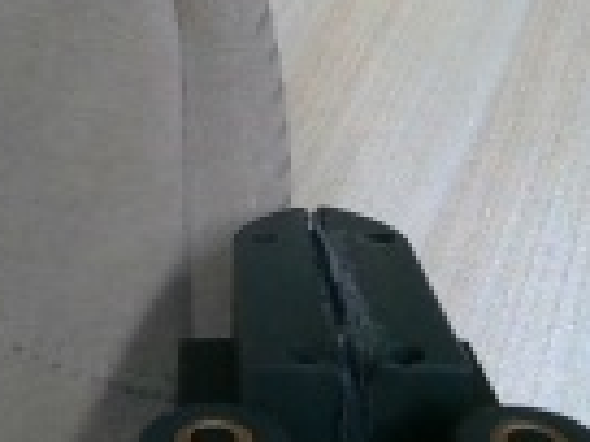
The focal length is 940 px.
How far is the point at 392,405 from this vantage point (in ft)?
0.262

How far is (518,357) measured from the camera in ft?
0.456

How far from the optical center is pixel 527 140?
6.02 inches

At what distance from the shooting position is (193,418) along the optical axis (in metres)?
0.074

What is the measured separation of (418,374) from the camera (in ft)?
0.263

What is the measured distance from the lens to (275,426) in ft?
0.239

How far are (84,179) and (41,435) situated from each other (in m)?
0.032

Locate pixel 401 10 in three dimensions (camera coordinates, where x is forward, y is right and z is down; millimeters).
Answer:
(156, 17, -34)

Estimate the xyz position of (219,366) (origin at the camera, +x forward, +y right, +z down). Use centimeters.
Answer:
(8.8, -0.7, 1.4)

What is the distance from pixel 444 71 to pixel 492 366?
0.158 feet

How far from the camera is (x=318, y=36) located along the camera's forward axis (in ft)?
0.491

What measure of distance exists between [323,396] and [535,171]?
0.083m

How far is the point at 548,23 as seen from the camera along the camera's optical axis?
0.533ft

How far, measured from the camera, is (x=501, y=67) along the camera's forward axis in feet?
0.514

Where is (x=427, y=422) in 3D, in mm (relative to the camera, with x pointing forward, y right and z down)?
(80, 11, 17)
